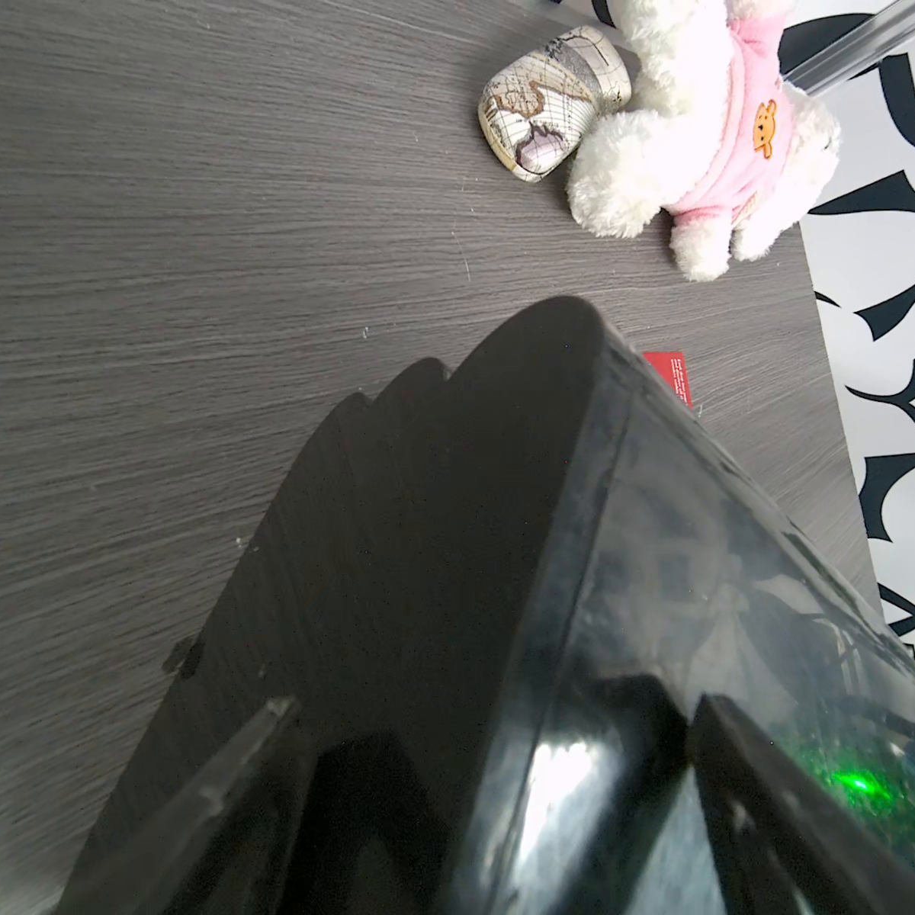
Input: Give me the side offset to the white plush toy, measured from the fingertips. (Unit: mm)
Output: right 179
Input: How far away does the white plush toy sit from the point where this was shot (mm)? Digits only.
Output: 392
Input: Seen from my wrist camera, is the white plush toy above or below my line, and how far (mm)?
Output: up 97
